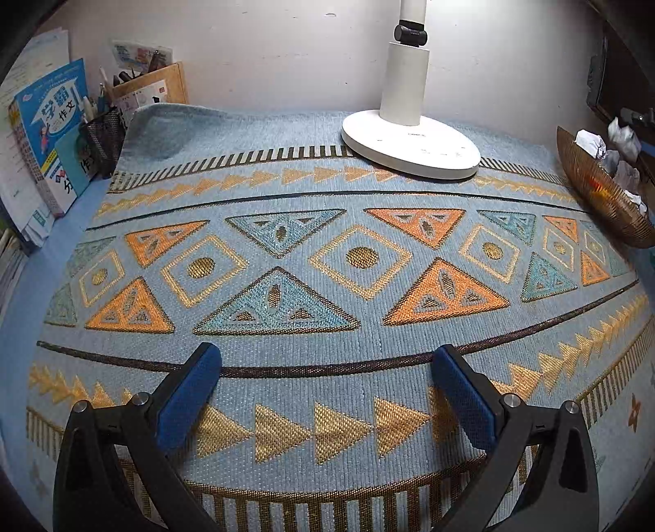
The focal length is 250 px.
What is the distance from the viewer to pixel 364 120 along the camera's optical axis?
242mm

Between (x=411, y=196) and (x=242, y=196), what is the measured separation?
0.434ft

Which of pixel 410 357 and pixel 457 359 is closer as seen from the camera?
pixel 457 359

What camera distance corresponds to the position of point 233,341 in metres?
0.117

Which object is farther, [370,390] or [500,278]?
[500,278]

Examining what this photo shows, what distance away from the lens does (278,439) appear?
9.0 centimetres

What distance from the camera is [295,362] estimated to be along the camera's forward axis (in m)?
0.111

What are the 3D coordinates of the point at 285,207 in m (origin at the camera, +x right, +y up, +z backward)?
(-0.028, 0.047, -0.175)

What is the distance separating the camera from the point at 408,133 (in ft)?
0.743

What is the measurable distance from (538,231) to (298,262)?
21.1 centimetres

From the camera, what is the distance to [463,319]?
0.402 ft

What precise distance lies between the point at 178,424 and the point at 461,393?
0.104 m

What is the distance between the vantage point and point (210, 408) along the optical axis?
0.316ft

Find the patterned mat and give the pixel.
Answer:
(327, 262)

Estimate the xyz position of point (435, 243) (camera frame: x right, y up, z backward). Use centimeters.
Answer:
(7.3, 2.0, -15.5)

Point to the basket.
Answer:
(602, 192)

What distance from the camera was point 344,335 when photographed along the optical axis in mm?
120

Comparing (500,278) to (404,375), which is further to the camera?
(500,278)

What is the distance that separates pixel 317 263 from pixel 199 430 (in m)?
0.110
